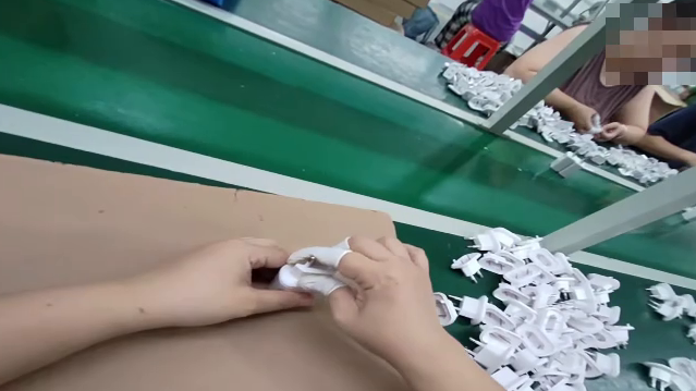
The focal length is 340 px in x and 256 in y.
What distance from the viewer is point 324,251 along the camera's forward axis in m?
0.243

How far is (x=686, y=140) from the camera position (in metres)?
1.692

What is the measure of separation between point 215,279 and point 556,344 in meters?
0.348

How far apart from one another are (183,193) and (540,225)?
0.583m

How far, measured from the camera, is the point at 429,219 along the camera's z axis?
1.525 ft

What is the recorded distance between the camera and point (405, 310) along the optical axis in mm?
210

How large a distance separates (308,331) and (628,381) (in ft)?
1.516

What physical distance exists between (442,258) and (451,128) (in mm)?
457

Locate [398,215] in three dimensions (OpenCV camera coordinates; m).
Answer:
(0.064, 0.036, 0.439)

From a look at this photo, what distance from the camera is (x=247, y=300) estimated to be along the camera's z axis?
0.749 ft

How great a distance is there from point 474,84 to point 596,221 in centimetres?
58.9

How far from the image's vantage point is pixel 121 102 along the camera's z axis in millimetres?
455

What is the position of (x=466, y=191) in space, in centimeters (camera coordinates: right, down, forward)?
(20.3, -0.5, 59.7)

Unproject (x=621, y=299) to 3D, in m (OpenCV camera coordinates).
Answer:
(0.496, 0.243, 0.552)

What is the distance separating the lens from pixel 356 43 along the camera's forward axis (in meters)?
0.870

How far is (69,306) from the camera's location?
0.172 meters

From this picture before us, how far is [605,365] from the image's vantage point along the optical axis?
0.357 metres
